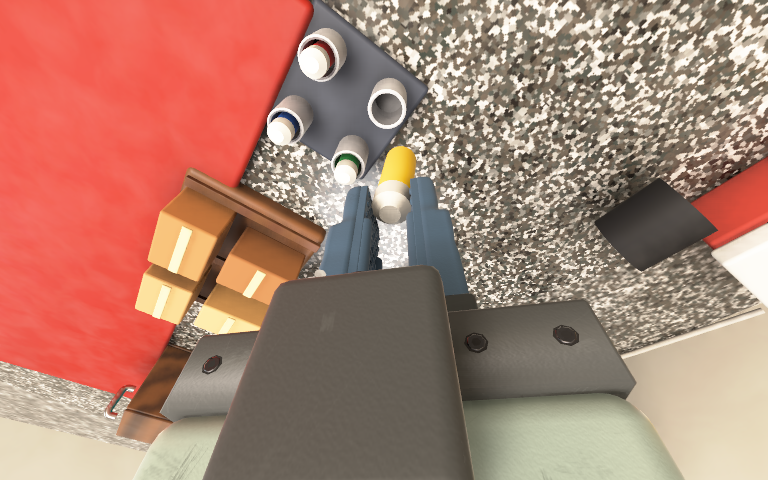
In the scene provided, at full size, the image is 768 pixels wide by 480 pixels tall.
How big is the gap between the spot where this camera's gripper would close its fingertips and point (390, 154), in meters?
0.037

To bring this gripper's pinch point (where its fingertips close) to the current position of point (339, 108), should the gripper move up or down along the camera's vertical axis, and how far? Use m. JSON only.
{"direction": "up", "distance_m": 0.100}

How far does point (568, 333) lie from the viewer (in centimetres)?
6.4

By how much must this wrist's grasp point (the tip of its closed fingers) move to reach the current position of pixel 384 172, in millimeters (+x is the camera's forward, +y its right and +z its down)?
(5, -5, -18)

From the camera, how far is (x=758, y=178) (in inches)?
11.22

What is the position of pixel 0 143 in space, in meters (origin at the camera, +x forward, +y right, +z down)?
(0.320, -0.388, -0.098)

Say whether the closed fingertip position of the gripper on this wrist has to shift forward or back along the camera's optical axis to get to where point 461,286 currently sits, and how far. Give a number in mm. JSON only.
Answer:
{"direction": "back", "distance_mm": 66}

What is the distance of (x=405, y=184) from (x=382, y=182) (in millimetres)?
11

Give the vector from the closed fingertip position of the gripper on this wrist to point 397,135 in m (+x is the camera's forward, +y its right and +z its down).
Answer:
(0.144, 0.008, -0.083)

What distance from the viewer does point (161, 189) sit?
34.2 cm

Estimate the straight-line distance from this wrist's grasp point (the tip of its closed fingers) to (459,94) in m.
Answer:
0.171

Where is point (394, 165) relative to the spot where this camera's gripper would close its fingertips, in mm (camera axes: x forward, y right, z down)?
(5, 1, -21)

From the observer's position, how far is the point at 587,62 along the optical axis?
0.252 metres

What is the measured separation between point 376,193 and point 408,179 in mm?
21

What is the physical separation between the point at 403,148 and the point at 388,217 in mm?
54

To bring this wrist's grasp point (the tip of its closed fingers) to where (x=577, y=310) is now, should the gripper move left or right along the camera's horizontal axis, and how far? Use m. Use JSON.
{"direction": "right", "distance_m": 0.037}

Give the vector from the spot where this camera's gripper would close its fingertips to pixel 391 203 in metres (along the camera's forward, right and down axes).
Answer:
(-0.016, -0.001, 0.001)

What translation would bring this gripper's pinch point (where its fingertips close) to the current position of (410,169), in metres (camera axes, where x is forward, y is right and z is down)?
(0.009, 0.009, -0.020)

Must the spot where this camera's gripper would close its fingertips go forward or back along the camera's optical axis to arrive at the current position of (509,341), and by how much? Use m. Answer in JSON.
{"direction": "back", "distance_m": 0.092}

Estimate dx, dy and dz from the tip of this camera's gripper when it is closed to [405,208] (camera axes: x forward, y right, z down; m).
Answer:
(-0.013, 0.005, 0.003)
